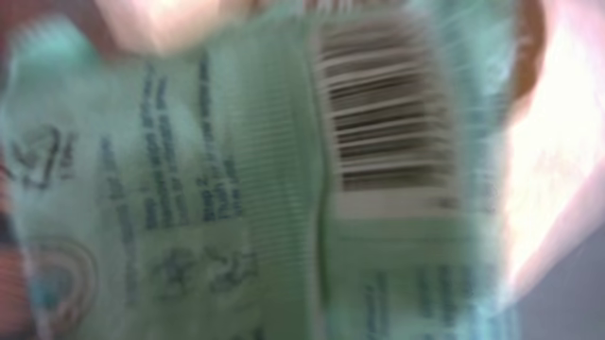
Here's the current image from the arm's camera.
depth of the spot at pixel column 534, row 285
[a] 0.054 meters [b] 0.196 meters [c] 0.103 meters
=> c
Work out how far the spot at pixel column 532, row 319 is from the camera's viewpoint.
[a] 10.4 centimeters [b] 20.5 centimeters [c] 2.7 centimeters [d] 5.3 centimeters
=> a
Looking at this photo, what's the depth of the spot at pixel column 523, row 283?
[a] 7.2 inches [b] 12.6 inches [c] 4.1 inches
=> c
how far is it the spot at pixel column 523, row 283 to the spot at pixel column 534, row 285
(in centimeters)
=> 0.4 centimeters
